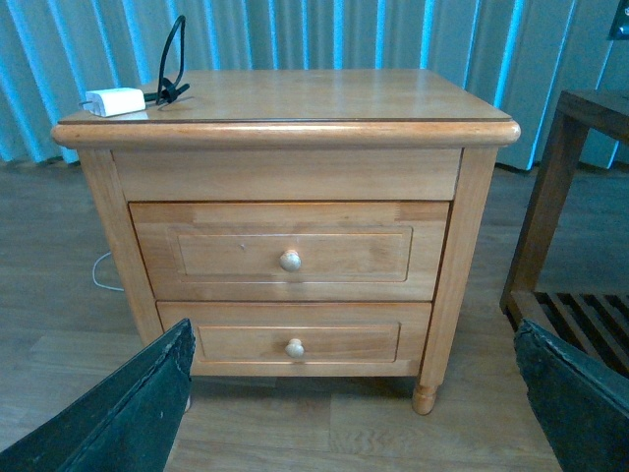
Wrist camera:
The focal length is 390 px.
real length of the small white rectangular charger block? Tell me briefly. Somewhere around 6.4cm.
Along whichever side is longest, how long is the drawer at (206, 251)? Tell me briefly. Around 36.5cm, longest side.
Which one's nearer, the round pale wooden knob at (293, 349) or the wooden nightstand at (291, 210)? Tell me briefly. The wooden nightstand, by the look of it.
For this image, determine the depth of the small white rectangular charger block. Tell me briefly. Somewhere near 39.6cm.
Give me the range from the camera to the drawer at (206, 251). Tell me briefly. Estimated at 47.8cm.
